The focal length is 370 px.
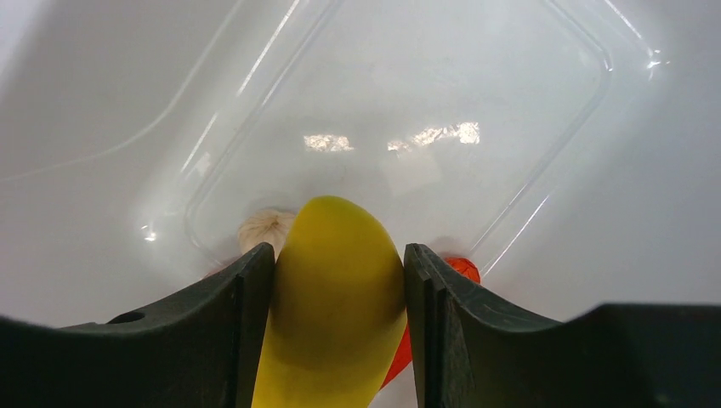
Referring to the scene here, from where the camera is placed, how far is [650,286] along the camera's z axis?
29.7cm

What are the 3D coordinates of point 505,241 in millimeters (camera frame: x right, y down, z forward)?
(115, 27, 292)

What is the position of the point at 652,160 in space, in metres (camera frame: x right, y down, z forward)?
(0.223, -0.036, 0.278)

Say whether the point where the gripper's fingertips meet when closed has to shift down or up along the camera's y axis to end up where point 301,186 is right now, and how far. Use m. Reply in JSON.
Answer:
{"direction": "up", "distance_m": 0.034}

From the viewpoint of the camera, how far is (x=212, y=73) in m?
0.258

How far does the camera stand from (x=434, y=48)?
266 mm

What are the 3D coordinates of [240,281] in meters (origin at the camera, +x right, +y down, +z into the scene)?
(-0.033, 0.020, 0.100)

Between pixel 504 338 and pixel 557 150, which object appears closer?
pixel 504 338

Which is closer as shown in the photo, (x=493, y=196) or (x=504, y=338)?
(x=504, y=338)

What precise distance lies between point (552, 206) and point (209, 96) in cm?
27.3

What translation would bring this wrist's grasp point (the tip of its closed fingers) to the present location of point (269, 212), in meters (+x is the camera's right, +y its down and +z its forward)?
(-0.059, -0.014, 0.122)

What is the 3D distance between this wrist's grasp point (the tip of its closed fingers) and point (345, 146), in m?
0.145

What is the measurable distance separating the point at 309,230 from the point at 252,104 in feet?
0.564

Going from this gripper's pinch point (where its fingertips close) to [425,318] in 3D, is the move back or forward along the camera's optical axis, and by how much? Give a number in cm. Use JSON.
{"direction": "back", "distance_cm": 4.2}

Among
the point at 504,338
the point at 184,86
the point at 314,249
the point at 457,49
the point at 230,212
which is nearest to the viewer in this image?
the point at 504,338

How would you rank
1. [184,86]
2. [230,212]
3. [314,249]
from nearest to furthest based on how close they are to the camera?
1. [314,249]
2. [184,86]
3. [230,212]

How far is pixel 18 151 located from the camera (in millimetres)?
162

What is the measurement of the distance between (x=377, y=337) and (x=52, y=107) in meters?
0.173

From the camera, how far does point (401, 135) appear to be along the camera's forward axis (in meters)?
0.278

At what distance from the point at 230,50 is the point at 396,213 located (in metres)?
0.169

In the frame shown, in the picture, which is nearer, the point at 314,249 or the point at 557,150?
the point at 314,249

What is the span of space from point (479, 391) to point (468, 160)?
9.21 inches

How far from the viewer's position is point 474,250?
294 mm

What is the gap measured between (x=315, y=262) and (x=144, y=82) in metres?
0.157

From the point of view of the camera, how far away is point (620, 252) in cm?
29.2

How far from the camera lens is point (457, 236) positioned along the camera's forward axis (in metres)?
0.292

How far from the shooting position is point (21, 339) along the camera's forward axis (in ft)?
0.122
